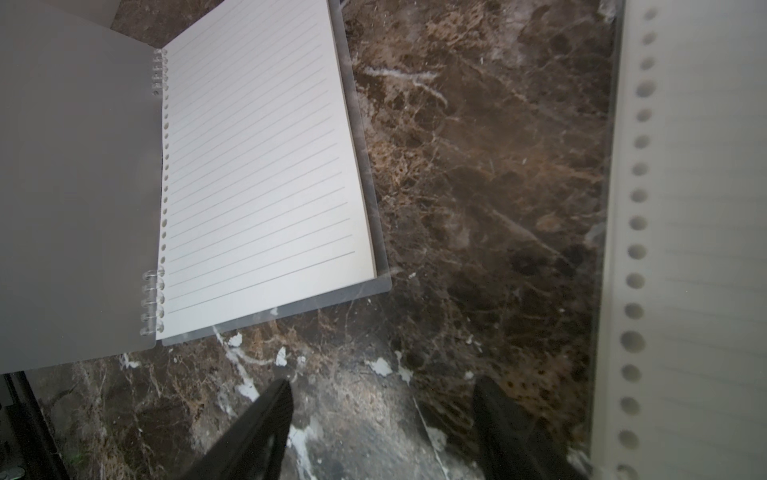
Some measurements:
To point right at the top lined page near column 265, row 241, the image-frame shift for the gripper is up.
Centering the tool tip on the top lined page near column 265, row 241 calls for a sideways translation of 3.0 in to the left.
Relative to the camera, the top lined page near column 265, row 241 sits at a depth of 6.8 in.
